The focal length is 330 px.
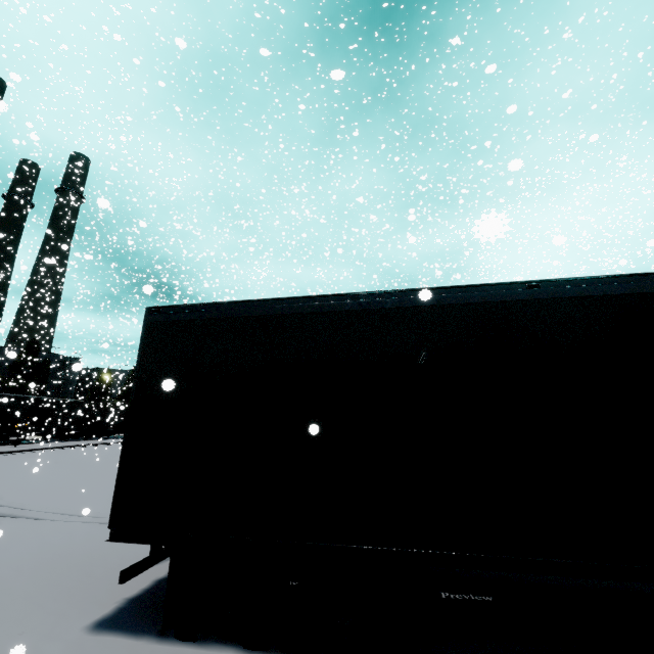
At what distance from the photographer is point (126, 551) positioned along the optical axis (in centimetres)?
568

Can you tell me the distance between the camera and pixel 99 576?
4.76 metres

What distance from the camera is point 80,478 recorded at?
1477 cm

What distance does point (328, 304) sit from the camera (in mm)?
4074

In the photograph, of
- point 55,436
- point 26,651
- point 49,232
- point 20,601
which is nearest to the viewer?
point 26,651

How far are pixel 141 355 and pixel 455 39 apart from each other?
5359mm

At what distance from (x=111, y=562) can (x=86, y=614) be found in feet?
5.38

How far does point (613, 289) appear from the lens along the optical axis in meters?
3.51

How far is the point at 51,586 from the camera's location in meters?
4.46

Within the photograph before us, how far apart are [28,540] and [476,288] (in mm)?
8986

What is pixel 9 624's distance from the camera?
11.7ft

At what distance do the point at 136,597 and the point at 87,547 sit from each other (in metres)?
2.57

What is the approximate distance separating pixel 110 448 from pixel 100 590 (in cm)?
3545

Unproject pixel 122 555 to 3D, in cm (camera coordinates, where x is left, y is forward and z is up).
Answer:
(345, 551, -385)

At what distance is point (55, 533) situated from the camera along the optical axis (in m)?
6.56

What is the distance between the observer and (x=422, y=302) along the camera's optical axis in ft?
12.7

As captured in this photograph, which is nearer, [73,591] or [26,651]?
[26,651]

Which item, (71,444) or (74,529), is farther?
(71,444)

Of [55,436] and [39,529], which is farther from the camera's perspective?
[55,436]

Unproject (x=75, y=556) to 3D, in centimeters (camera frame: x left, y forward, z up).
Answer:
(420, 545, -382)

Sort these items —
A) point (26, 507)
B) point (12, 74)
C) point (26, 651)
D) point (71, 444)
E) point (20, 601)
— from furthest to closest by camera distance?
point (71, 444), point (26, 507), point (12, 74), point (20, 601), point (26, 651)

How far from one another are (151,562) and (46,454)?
31624 millimetres

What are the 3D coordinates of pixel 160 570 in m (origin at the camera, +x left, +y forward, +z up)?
(2.51, 4.94, -3.68)
